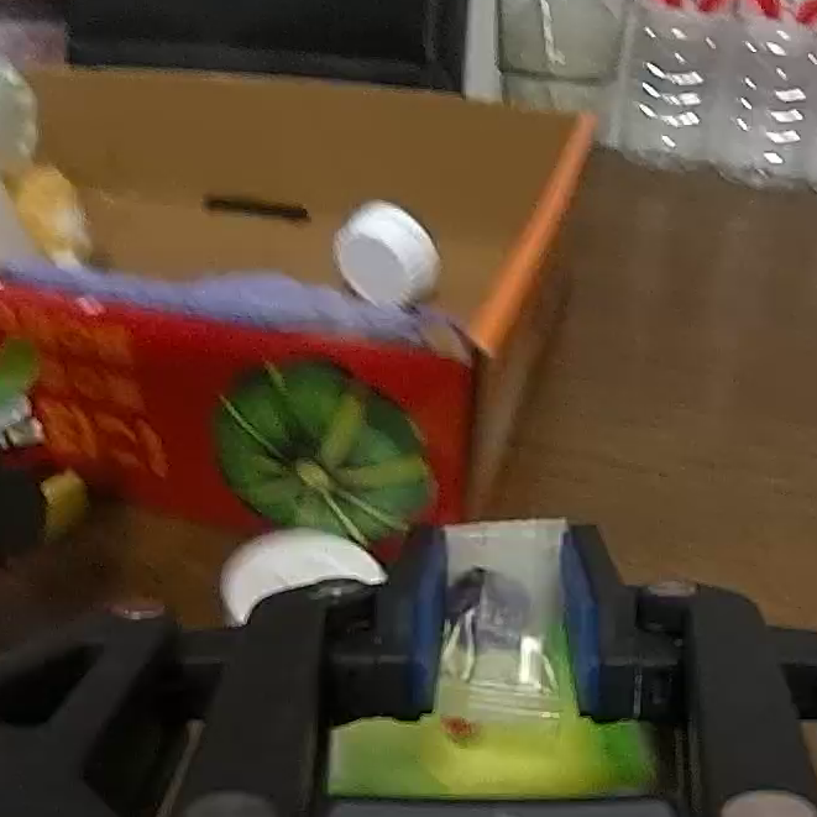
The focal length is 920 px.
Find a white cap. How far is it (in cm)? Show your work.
Position in the image: (386, 255)
Edges: (348, 219), (425, 296)
Size in pixels = √((425 - 348)² + (296 - 219)²) = 109 px
True size ≈ 4.4 cm
Distance from the camera = focal length × true size / size in pixels = 920 × 4.4 / 109 = 37.1 cm
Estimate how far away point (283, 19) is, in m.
0.53
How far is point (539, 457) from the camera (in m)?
0.30
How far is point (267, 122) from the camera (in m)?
0.43
